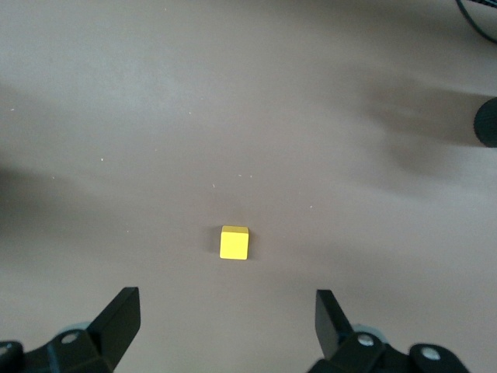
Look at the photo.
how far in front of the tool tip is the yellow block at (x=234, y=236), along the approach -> 14.9 inches
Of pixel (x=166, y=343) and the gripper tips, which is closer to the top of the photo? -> the gripper tips
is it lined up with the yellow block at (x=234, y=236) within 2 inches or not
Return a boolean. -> false
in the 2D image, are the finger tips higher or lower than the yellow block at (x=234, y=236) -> lower
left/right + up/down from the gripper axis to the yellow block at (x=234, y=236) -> left by 0.6 inches; down by 2.9 inches
